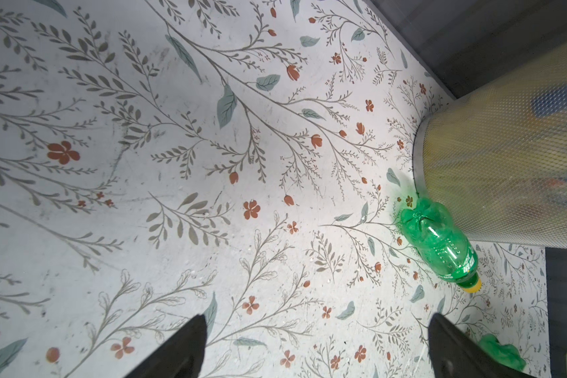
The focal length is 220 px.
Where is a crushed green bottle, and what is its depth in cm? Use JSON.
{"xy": [430, 230], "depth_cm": 27.7}
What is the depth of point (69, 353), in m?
0.14
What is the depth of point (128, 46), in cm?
17.2
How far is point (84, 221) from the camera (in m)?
0.15
